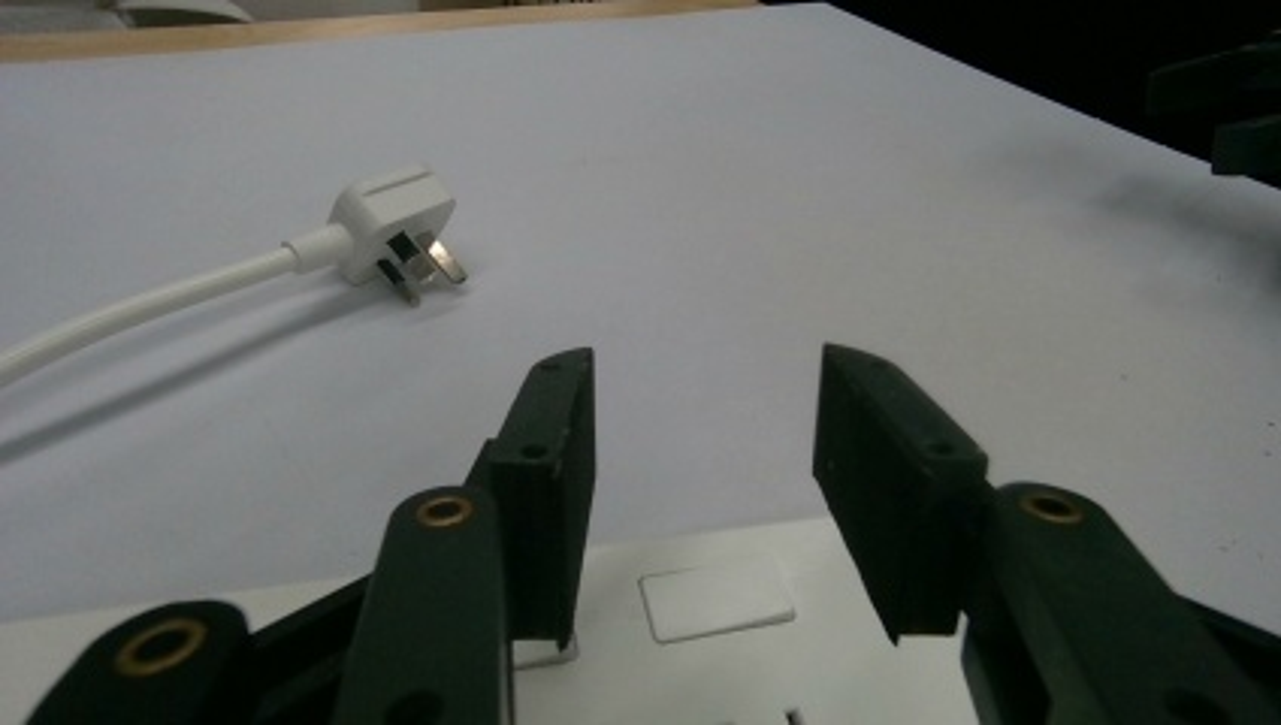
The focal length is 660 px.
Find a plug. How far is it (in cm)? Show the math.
Pixel: (379, 234)
Edges: (352, 185), (405, 300)
Span in the image = √((405 - 352)² + (300 - 185)²) = 127 px
Physical span ≈ 4.1 cm
Distance = focal length × physical span / span in the image = 660 × 4.1 / 127 = 21.3 cm
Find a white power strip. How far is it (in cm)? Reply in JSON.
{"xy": [774, 657], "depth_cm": 12.3}
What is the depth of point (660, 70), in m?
0.421
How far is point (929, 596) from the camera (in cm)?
7.6
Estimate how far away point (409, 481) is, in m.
0.169
